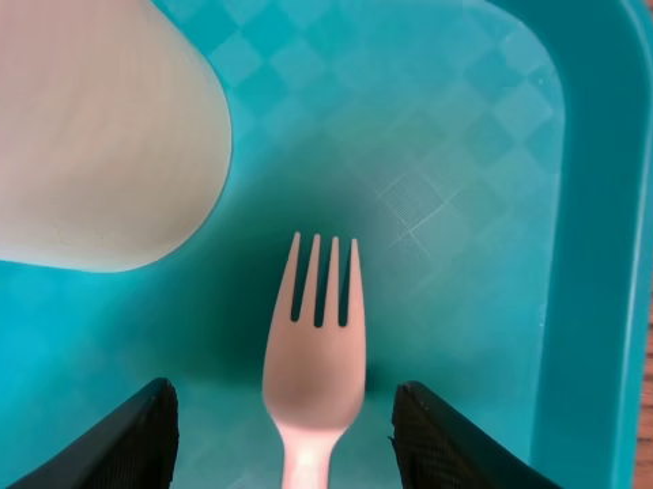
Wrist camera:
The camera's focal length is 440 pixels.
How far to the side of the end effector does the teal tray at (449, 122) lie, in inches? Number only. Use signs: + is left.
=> -1.8
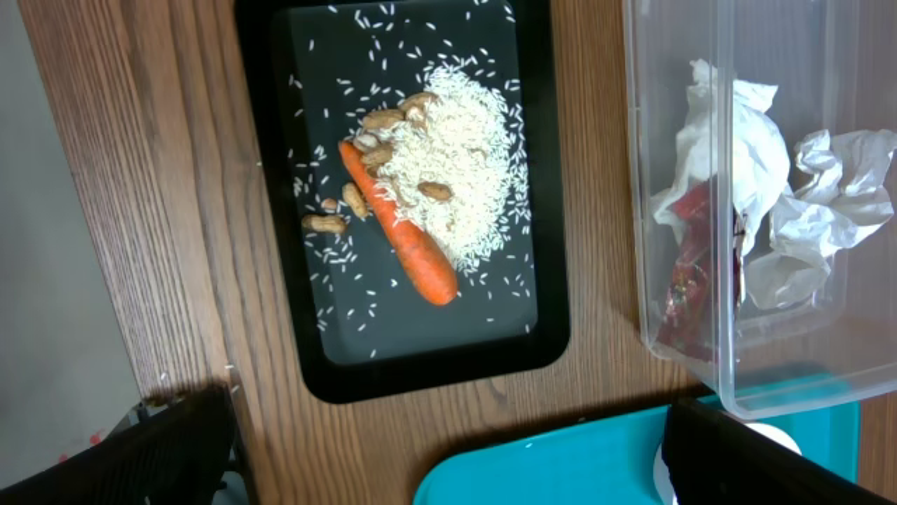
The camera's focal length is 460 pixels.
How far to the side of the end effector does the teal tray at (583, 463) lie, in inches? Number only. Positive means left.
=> -4.5
